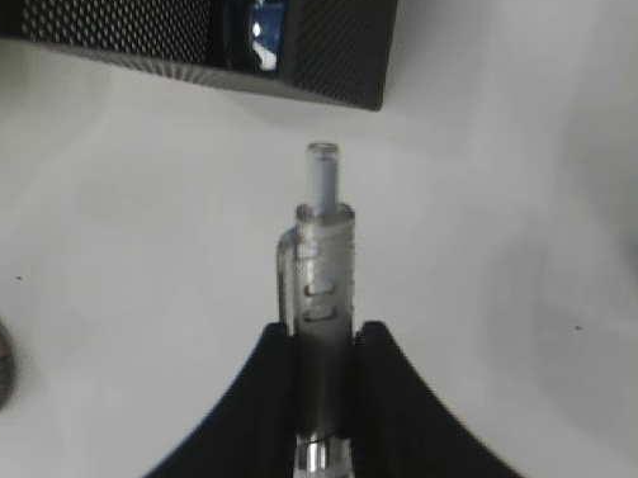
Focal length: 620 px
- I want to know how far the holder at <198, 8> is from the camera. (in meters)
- Roughly 0.228 meters.
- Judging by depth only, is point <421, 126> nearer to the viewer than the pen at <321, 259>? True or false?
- false
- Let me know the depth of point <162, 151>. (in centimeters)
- About 25.9 centimeters.
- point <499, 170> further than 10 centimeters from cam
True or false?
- true
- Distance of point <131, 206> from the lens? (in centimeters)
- 26.7 centimeters.
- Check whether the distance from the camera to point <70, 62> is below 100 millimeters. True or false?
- false
